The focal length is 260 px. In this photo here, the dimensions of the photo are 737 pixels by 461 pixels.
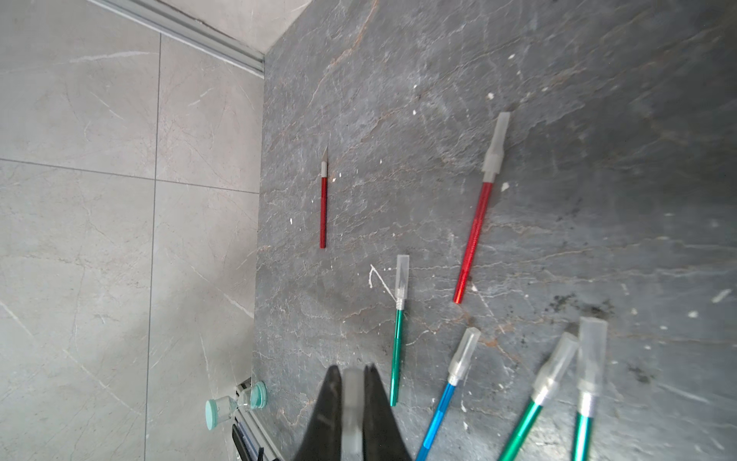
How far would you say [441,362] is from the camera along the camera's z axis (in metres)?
0.229

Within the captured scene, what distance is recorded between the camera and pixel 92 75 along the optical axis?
1.435 ft

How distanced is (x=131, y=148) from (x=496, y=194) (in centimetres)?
59.9

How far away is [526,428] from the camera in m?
0.174

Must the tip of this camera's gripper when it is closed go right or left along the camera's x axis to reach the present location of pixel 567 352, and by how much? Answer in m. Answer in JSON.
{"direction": "right", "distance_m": 0.129}

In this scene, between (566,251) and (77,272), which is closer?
(566,251)

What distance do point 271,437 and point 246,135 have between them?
1.931 feet

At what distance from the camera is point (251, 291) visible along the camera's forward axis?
63.3cm

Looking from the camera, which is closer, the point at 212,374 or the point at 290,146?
the point at 290,146

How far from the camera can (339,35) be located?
13.80 inches

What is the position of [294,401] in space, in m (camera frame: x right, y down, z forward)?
(-0.096, 0.256, 0.416)

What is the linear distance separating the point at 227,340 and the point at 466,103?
644 mm

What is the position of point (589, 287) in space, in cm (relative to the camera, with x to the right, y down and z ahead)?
(14.4, 3.2, 15.8)

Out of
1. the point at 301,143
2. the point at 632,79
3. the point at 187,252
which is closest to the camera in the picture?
the point at 632,79

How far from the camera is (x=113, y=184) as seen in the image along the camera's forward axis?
46.1cm

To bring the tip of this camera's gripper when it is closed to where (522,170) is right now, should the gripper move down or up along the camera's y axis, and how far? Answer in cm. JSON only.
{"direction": "up", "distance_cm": 9.1}

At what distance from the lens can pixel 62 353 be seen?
429 mm

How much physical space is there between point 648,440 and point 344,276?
263mm

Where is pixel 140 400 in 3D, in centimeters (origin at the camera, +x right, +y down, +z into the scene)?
(-41.5, 30.7, 50.1)

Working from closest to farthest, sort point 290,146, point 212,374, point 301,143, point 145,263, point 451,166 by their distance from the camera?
1. point 451,166
2. point 301,143
3. point 290,146
4. point 145,263
5. point 212,374

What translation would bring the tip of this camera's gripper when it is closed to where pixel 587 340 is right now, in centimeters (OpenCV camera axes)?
(13.5, 0.9, 5.5)

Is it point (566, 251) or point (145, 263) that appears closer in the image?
point (566, 251)

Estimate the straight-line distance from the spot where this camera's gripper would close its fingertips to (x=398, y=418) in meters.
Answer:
0.215

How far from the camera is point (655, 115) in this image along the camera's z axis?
140 mm

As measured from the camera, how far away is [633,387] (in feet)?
0.470

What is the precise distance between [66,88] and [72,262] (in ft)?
0.871

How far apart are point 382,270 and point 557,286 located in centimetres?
15.5
